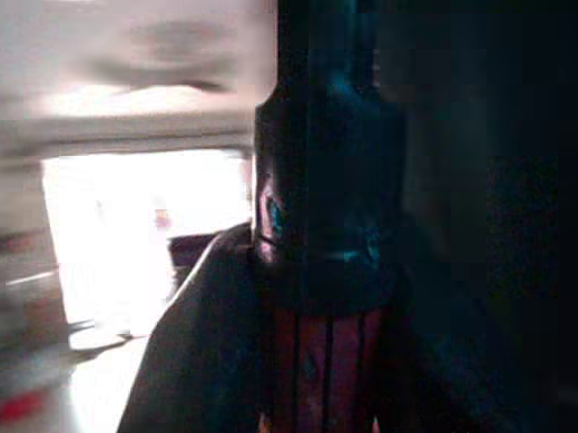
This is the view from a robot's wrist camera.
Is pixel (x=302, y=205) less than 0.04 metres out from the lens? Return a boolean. false
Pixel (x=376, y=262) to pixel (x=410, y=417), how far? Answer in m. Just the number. 0.022
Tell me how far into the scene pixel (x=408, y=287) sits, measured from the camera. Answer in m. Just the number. 0.066
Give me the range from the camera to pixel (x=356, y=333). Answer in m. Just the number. 0.065
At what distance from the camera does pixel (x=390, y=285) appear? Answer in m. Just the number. 0.065
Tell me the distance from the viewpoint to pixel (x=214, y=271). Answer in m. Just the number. 0.066
